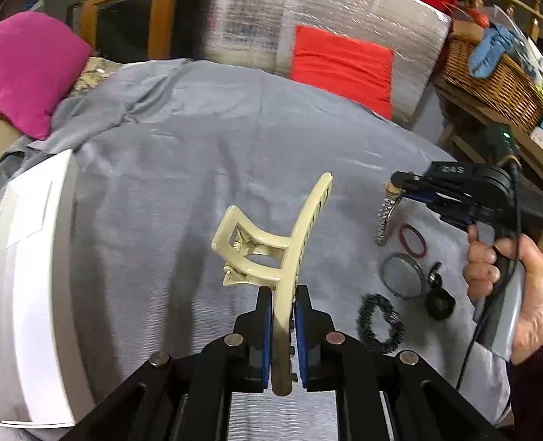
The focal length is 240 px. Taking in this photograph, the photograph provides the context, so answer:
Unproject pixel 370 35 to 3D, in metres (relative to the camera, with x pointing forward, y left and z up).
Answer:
(0.700, -0.388, 0.757)

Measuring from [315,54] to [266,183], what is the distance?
2.297 feet

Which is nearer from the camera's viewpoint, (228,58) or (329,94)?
(329,94)

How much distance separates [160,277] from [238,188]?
0.15 metres

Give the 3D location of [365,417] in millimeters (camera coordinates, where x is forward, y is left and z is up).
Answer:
(38, -21, -45)

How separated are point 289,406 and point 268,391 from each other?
0.02m

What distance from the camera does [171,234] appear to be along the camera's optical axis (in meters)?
0.23

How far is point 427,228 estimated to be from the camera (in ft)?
1.02

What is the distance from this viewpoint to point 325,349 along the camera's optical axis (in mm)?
67

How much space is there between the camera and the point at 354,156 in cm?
42.8

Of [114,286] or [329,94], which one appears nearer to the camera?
[114,286]

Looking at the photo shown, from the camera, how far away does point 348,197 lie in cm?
32.9

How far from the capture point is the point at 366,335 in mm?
187

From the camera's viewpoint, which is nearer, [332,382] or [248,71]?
[332,382]

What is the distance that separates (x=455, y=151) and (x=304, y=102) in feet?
3.01

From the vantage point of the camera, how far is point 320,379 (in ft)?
0.19

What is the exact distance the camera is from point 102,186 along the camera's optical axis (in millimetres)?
262

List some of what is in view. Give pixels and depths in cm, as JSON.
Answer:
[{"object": "grey cloth", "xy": [200, 138], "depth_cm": 38.1}, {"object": "small black clip", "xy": [437, 295], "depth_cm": 22.3}, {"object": "black scrunchie", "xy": [377, 322], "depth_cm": 19.9}, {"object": "red elastic", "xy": [413, 240], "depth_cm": 28.5}]
